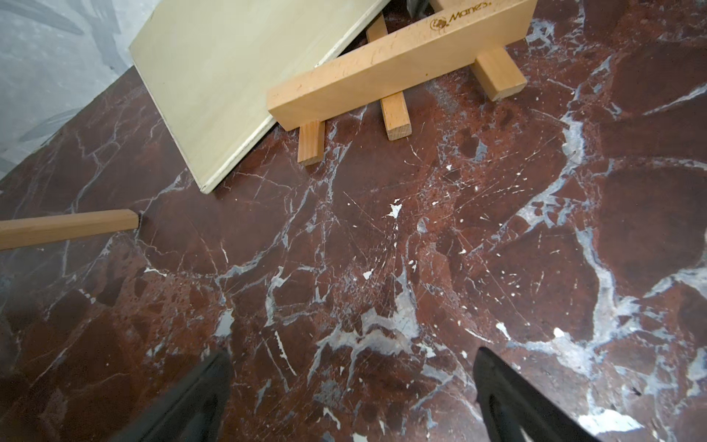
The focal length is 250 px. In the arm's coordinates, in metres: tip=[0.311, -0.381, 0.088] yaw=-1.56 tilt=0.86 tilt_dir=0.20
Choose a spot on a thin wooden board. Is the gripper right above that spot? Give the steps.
Thin wooden board: pixel (214, 51)
Going straight down, the gripper lands at: (377, 343)
Offset right in the picture ≈ -0.165 m
Offset up in the picture ≈ 0.274 m
Picture right, in the arm's axes = (cos(yaw), sin(yaw)) = (cos(-1.56), sin(-1.56)) = (0.011, -1.000)
Picture up, in the arm's axes = (-sin(yaw), cos(yaw)) = (1.000, 0.011)
Move = offset right × picture right + offset up × picture up = -0.165 × (0.011, -1.000) + 0.274 × (1.000, 0.011) = (0.272, 0.168) m
Goal = tip + move = (0.311, -0.381) + (0.272, 0.168) = (0.583, -0.213) m
Distance to move = √(0.272² + 0.168²) = 0.320 m
Lined up (within 0.02 m)? 0.320 ≥ 0.02, so no
